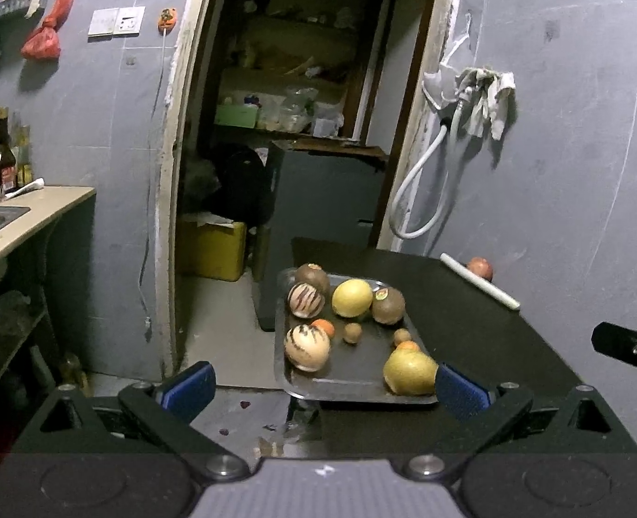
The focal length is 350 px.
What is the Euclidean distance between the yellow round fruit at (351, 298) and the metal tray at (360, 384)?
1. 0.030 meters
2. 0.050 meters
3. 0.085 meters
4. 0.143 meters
4. 0.143 meters

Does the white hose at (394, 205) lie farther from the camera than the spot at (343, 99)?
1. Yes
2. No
2. No

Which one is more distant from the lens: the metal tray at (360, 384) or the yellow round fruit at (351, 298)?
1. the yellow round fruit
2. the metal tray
1. the yellow round fruit

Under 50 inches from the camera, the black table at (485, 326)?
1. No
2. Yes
2. Yes

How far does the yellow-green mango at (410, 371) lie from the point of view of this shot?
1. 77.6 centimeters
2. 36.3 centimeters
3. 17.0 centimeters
2. 36.3 centimeters

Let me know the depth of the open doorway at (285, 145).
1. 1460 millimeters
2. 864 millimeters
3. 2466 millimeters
1. 1460 millimeters

